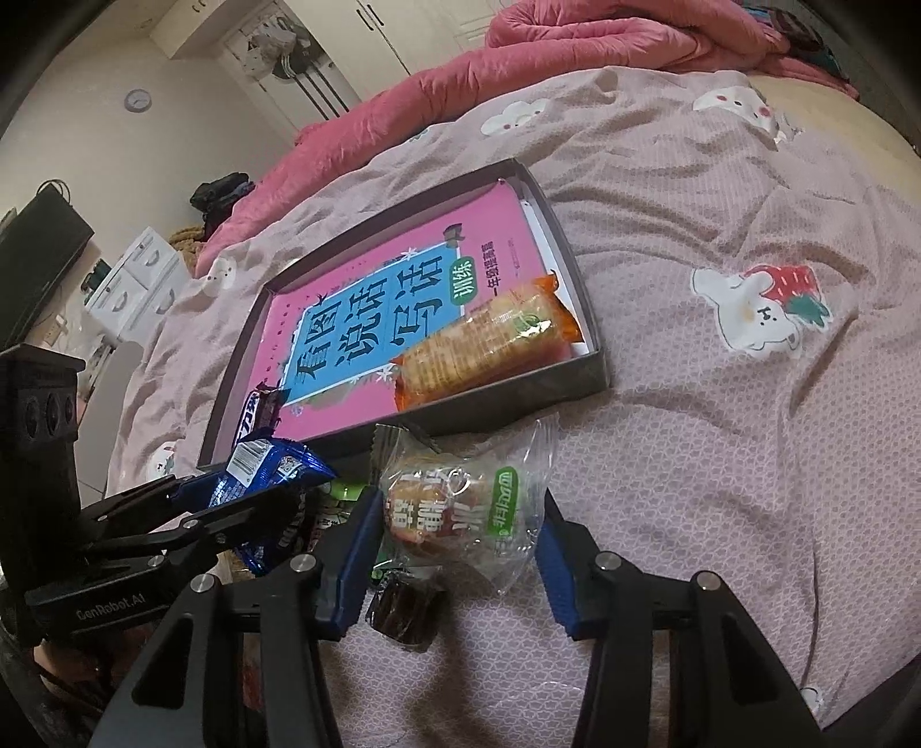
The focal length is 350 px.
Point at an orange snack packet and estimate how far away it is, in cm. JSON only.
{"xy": [522, 328], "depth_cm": 15.7}
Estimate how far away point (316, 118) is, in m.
2.233
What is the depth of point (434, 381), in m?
0.168
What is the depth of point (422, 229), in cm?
29.4
